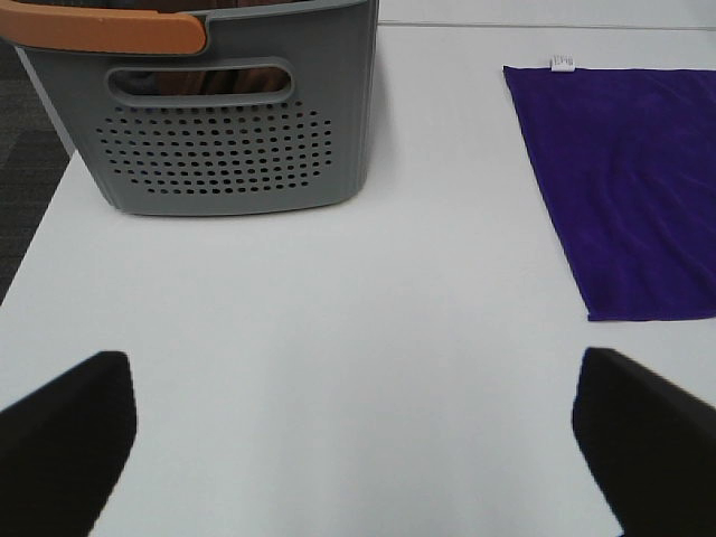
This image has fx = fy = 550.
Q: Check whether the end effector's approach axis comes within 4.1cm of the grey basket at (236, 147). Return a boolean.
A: false
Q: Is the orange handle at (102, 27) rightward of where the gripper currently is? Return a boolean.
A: false
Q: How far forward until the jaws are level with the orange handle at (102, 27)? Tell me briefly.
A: To be level with the orange handle at (102, 27), the gripper must still advance 24.8cm.
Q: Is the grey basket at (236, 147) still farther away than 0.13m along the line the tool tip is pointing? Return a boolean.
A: true
